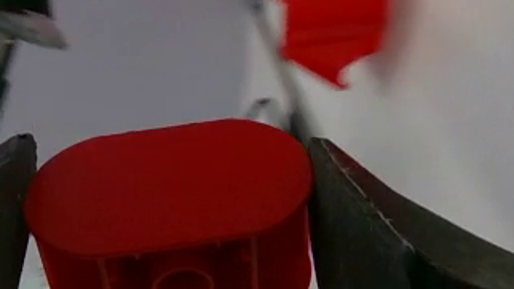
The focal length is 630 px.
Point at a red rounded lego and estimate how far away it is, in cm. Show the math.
Location: (173, 233)
Endpoints: (40, 255), (307, 215)
Apparent size = sqrt((307 - 40)^2 + (255 - 215)^2) = 270 px
Actual size: about 5.6 cm
Distance = focal length * actual size / apparent size = 630 * 5.6 / 270 = 13.1 cm
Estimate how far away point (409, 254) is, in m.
0.077
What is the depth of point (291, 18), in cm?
42.6
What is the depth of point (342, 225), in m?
0.107
